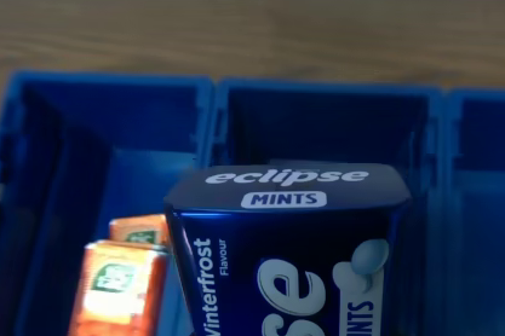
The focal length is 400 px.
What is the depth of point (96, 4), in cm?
29.2
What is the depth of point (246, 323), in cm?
6.2
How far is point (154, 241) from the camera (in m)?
0.214
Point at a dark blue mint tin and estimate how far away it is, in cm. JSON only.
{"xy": [282, 231], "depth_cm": 5.7}
